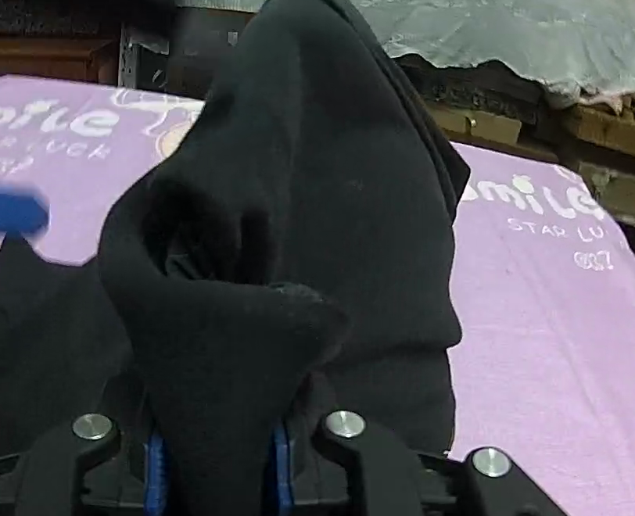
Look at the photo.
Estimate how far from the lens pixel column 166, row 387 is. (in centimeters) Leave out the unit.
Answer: 7.6
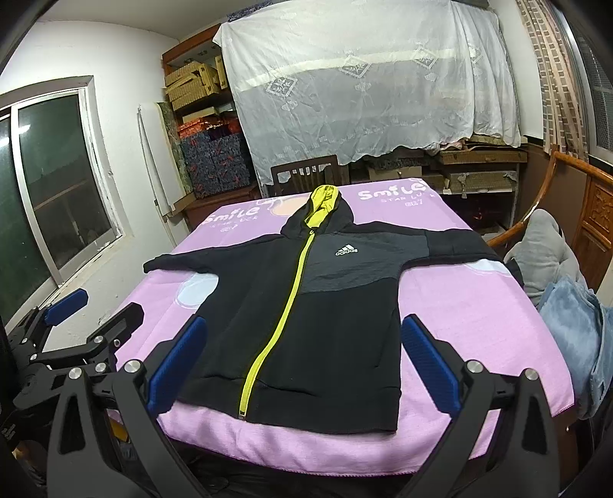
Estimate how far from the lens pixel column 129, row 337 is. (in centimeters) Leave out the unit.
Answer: 11.3
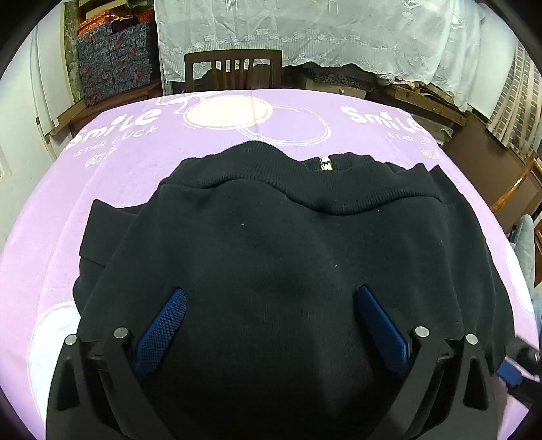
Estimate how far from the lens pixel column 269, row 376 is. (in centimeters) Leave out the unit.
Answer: 7.0
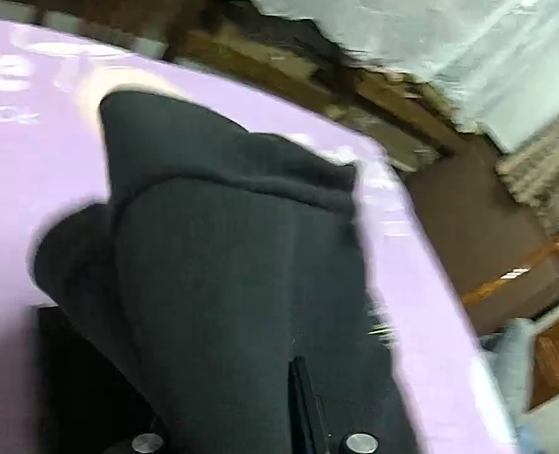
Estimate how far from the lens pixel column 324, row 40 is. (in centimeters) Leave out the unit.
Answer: 112.8
